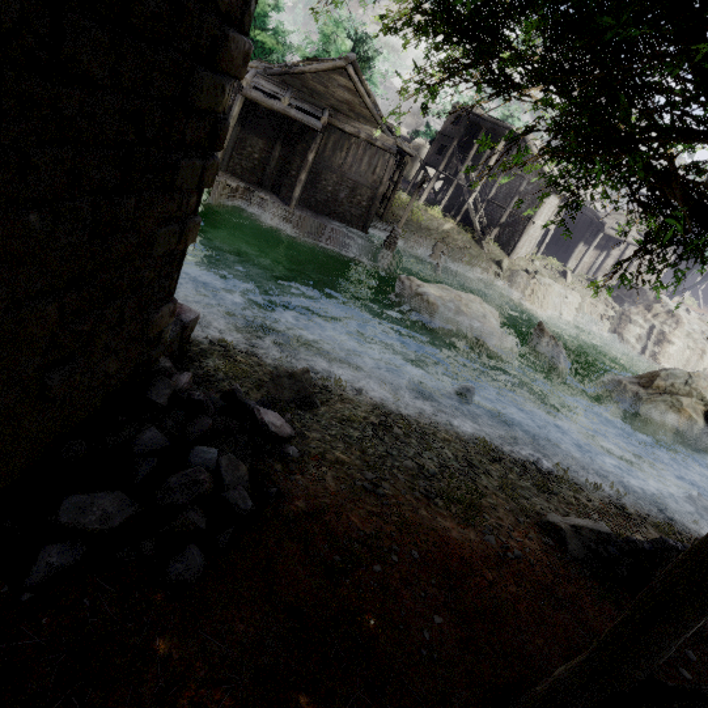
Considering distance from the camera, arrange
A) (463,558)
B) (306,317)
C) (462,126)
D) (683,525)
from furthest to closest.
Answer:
(462,126) → (306,317) → (683,525) → (463,558)

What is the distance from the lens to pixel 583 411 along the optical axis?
19.6 meters

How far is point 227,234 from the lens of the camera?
20.5m

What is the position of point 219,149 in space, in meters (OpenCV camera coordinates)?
(-1.61, -2.44, 4.87)

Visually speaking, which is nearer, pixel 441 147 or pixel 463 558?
pixel 463 558

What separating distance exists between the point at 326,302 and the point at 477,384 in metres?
7.09

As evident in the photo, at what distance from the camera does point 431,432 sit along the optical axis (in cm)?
1063

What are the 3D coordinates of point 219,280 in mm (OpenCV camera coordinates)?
(-5046, -2774, 15562)

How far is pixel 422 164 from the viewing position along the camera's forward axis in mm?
39894

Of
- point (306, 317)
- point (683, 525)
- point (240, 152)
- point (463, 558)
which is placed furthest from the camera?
point (240, 152)

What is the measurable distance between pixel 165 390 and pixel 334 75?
77.9 feet

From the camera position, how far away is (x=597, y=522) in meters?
8.46

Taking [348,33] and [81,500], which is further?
[348,33]

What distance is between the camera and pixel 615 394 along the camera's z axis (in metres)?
20.3

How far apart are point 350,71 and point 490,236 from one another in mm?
19769

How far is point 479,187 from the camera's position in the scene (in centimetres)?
3591

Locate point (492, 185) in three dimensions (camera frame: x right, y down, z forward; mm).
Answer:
(12569, -15353, 37147)

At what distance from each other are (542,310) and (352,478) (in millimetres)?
28299

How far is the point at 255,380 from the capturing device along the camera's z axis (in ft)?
31.3

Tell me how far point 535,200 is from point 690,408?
71.1 ft

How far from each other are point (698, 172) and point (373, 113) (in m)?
24.4

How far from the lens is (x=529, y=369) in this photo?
21.3 meters
